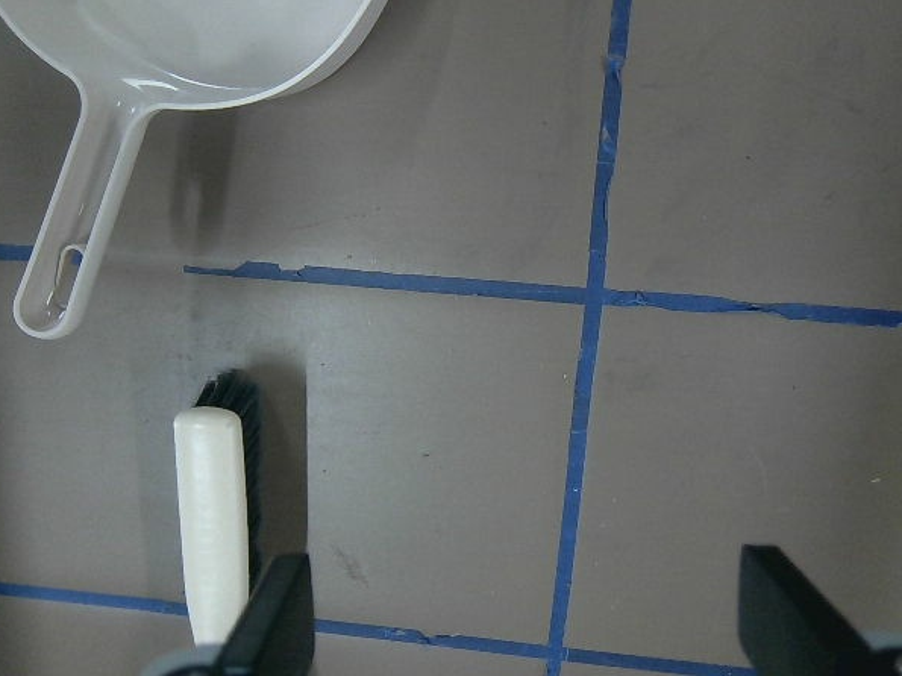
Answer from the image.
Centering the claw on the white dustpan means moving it 0.195m left and 0.192m up.
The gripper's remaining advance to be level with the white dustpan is 0.268m.
